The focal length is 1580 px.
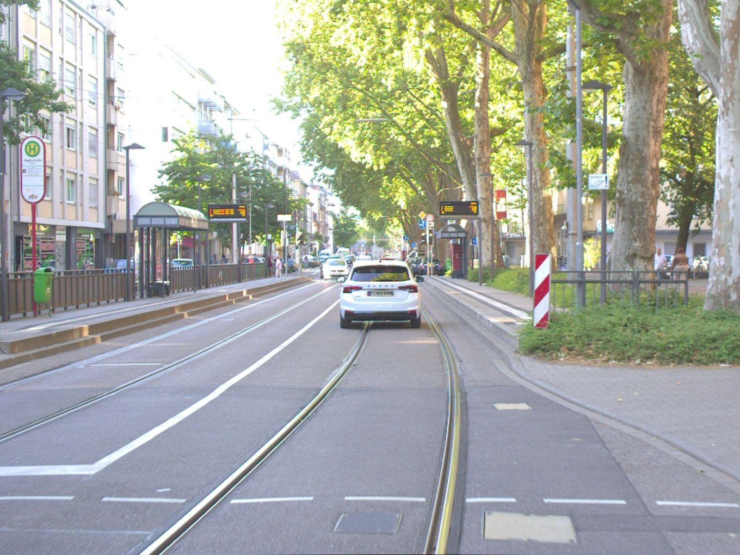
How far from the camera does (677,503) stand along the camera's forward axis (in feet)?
32.4

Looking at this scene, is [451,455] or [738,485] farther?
[451,455]

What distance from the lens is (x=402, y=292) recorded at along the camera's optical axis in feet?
107

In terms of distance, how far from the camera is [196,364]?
22.4 metres

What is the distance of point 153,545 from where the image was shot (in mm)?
8513

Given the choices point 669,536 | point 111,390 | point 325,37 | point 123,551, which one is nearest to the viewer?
point 123,551

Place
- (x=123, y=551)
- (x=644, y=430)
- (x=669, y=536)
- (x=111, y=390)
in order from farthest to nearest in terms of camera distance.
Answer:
(x=111, y=390)
(x=644, y=430)
(x=669, y=536)
(x=123, y=551)

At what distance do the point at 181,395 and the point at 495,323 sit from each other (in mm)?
14305

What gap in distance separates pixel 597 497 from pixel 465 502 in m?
0.93

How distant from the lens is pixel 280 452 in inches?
491

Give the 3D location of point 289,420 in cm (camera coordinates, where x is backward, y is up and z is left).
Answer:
(-1479, -132, 75)

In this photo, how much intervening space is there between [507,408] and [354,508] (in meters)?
6.68

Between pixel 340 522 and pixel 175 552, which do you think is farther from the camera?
pixel 340 522

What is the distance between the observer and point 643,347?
66.6ft

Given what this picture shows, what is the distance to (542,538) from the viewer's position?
882 cm

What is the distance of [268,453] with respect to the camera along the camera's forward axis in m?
12.5

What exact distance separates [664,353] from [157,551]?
12712 mm

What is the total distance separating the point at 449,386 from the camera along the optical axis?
18.6 m

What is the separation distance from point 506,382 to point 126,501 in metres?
9.32

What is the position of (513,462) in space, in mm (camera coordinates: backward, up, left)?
(-11693, -1353, -1056)

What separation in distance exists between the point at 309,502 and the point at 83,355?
1469 cm

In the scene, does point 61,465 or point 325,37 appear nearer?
point 61,465

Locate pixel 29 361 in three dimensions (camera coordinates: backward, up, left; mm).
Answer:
(-21862, -1147, 4682)
